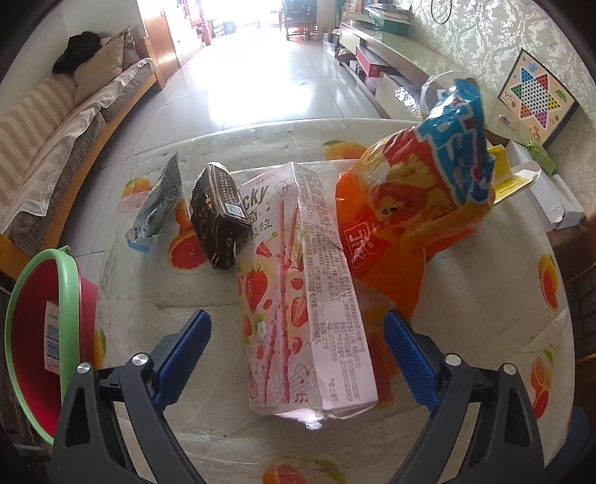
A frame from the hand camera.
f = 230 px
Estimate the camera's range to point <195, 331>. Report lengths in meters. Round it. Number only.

0.09

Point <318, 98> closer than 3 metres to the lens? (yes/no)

Yes.

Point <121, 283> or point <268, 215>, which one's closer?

point <268, 215>

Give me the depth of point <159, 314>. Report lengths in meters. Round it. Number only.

0.15

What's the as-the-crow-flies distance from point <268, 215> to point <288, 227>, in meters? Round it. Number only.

0.02

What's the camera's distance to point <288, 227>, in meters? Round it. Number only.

0.12

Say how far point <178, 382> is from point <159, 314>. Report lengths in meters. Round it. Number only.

0.10

